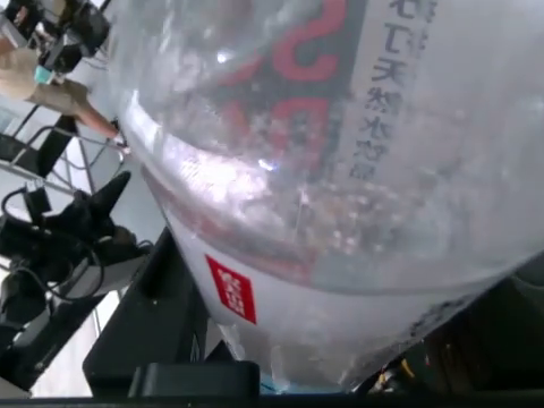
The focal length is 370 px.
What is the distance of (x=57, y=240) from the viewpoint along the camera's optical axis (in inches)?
21.68

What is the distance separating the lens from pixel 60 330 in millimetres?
611

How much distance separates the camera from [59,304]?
0.59 m

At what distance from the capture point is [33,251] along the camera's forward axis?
53.5cm

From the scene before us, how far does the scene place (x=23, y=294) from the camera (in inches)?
21.58

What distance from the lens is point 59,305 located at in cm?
59.0

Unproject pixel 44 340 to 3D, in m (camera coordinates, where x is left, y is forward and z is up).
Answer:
(0.374, 0.604, -0.225)

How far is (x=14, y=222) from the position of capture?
1.655 feet

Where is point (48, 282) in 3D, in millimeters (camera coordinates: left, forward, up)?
(345, 566, -121)

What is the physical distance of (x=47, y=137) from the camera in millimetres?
2728

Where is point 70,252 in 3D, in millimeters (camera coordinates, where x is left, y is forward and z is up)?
(310, 567, -74)

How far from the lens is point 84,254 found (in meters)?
0.58
